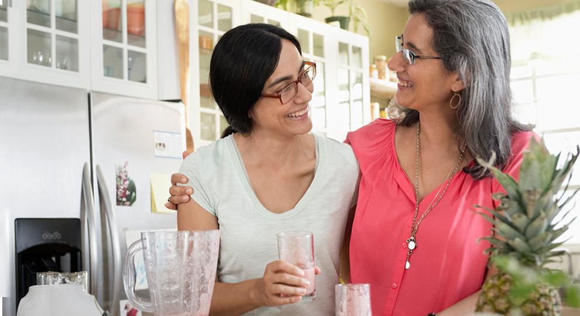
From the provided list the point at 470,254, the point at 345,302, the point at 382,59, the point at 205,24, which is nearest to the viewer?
the point at 345,302

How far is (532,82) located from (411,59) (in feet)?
15.3

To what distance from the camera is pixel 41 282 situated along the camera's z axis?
1.23 m

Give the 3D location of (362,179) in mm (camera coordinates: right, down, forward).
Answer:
(192, 58, 1854)

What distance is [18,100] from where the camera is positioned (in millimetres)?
2707

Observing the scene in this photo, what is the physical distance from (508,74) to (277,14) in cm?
263

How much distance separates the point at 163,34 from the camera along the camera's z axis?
11.7 ft

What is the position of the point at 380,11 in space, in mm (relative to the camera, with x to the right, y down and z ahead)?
(827, -1337, 6398)

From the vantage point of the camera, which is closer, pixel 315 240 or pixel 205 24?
pixel 315 240

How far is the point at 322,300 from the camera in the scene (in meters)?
1.68

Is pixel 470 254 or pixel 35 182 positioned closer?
pixel 470 254

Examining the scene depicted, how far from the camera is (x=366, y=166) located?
1868 millimetres

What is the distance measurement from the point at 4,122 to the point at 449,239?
178 cm

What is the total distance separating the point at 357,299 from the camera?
1.11 meters

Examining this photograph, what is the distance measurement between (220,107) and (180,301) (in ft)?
2.79

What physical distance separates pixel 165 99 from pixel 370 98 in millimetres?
2813

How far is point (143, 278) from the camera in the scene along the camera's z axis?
306 cm

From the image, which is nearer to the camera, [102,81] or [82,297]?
[82,297]

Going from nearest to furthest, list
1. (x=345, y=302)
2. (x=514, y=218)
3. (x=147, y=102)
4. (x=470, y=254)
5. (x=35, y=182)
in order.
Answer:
(x=514, y=218) < (x=345, y=302) < (x=470, y=254) < (x=35, y=182) < (x=147, y=102)

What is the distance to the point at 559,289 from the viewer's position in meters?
0.92

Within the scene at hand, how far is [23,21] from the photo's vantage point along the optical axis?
285 cm

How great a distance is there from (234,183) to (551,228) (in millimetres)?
963

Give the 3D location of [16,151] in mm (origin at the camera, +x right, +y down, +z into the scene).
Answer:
(-1046, -26, 2686)
